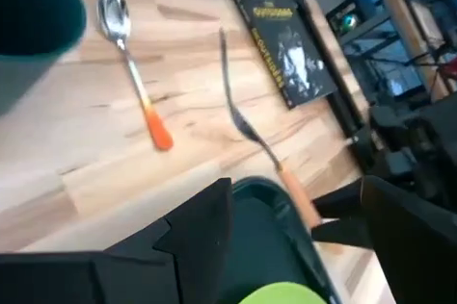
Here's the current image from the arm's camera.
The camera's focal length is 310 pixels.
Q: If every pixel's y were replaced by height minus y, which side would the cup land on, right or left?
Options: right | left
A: left
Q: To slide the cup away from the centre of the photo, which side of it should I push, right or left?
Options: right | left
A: right
